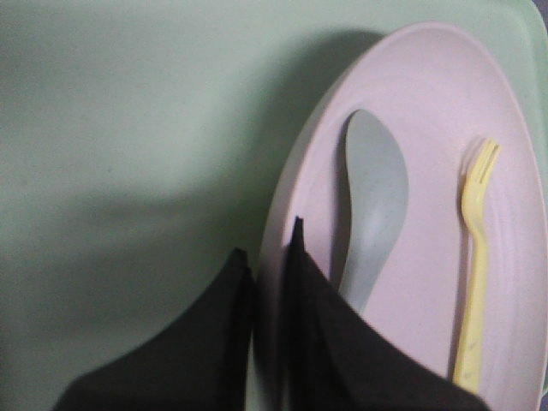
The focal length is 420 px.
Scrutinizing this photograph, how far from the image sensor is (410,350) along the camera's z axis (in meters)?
0.211

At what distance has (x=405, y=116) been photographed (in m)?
0.212

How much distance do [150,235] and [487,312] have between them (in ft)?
0.696

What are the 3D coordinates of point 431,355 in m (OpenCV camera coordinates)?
(0.083, 0.089, 0.222)

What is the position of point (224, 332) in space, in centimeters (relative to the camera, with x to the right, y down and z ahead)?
(-0.9, 2.7, 7.7)

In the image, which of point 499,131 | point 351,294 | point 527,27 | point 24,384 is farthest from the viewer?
point 527,27

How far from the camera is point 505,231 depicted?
26.3cm

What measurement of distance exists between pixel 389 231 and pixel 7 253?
0.139m

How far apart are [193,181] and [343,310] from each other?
3.29 inches

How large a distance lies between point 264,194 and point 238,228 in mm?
18

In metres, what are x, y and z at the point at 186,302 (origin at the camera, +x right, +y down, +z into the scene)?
(-0.031, 0.041, 0.148)

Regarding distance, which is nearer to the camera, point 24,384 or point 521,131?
point 24,384

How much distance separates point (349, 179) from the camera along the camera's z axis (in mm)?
174

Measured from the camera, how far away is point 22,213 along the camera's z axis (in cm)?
12.2

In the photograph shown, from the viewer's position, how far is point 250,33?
0.567 feet

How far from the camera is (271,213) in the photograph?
128mm

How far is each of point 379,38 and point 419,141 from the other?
5.8cm

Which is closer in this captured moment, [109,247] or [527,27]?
[109,247]

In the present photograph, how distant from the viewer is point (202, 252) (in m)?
0.153

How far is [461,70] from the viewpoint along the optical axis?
0.710ft

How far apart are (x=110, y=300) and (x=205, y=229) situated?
40mm

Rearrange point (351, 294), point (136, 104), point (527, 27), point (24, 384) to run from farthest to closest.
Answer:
point (527, 27), point (351, 294), point (136, 104), point (24, 384)

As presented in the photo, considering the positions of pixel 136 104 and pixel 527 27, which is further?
pixel 527 27
